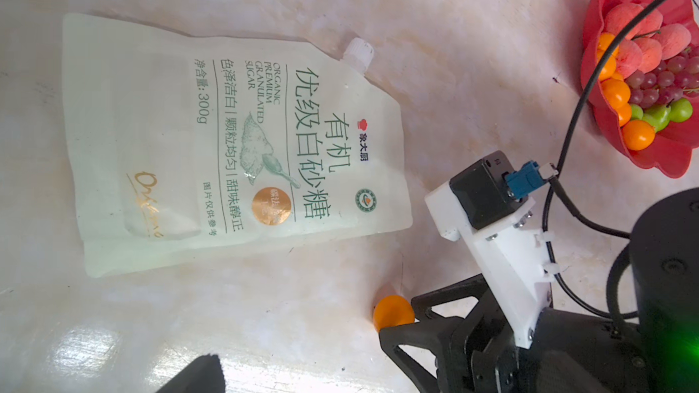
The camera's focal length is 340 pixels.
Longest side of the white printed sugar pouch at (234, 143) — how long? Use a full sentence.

From one end to the other, the white printed sugar pouch at (234, 143) is roughly 20.1 cm.

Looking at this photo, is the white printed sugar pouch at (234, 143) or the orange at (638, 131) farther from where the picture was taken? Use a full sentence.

Of the white printed sugar pouch at (234, 143) and the orange at (638, 131), the one with the larger depth is the orange.

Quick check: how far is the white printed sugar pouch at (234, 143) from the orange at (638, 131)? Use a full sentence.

Measured in 3D, the distance from the white printed sugar pouch at (234, 143) to the orange at (638, 131) is 42.0 cm.

